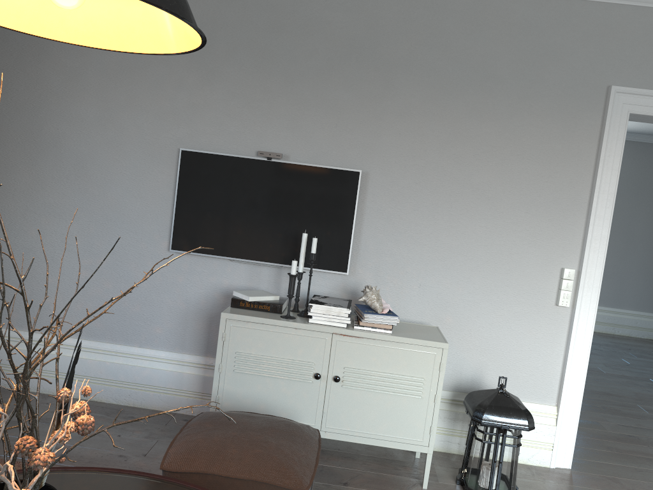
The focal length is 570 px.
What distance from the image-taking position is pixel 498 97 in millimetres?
3196

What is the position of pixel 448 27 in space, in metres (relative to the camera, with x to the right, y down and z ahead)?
(0.69, -1.20, 3.18)

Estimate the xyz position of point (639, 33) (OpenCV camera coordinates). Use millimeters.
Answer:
(1733, -1148, 3126)

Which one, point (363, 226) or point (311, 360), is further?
point (363, 226)

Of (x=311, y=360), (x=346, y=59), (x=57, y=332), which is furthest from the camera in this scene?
(x=57, y=332)

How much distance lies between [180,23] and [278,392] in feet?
6.89

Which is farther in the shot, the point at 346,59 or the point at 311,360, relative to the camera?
the point at 346,59

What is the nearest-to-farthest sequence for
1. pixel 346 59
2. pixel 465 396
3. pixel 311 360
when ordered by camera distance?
pixel 311 360 → pixel 465 396 → pixel 346 59

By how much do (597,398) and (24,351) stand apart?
4365 mm

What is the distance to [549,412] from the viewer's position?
10.8 feet

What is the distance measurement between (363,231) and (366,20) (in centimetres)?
120

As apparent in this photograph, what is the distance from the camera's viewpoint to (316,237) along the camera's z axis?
3.28m

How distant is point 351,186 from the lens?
3246mm

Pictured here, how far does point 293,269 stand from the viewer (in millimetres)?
2901

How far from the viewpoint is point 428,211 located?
10.7ft

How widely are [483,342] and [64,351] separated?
2.51 metres

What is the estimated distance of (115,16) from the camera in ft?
3.99

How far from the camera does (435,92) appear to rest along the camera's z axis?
321 centimetres

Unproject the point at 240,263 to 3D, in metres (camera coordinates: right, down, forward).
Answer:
(-0.51, 0.13, 3.36)

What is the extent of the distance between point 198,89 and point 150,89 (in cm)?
28

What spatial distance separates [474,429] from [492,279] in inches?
33.5

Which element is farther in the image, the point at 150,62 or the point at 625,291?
the point at 625,291

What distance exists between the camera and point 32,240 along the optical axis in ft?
11.2
